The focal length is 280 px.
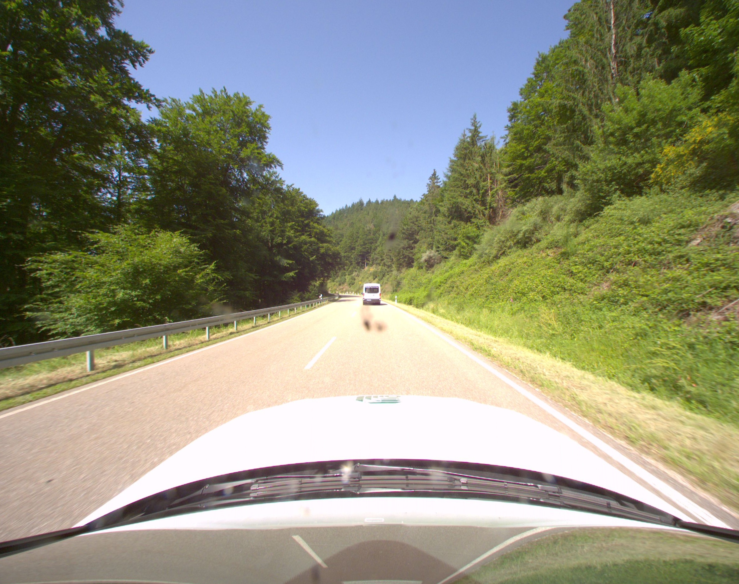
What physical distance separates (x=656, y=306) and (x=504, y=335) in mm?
4384

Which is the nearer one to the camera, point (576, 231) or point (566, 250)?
point (566, 250)

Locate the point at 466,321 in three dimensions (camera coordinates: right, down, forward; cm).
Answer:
(473, 160, 1428)

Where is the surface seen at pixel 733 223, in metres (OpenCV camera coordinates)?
(9.04, -1.67, 6.97)

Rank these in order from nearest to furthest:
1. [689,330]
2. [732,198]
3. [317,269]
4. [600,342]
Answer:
[689,330], [600,342], [732,198], [317,269]

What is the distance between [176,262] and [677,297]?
19755 mm

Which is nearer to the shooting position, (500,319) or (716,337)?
(716,337)

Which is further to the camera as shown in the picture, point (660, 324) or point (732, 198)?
point (732, 198)

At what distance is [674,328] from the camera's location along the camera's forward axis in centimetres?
576

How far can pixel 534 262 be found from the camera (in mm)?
15493

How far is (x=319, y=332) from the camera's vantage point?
419 inches

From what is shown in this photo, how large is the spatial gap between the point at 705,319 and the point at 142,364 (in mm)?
12004

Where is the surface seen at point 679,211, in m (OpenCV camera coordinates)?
(10.89, -2.78, 9.88)

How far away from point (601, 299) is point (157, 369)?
11.7 metres

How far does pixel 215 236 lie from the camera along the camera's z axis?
28768 mm

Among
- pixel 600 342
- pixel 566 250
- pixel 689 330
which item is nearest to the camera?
pixel 689 330

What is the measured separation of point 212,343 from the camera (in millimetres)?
8802

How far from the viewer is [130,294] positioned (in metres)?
12.4

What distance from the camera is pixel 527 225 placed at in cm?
1900

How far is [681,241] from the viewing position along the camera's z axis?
7977 millimetres

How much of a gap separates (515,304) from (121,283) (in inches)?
736

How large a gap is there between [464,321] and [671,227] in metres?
8.38

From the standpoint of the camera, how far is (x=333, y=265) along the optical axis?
7577cm
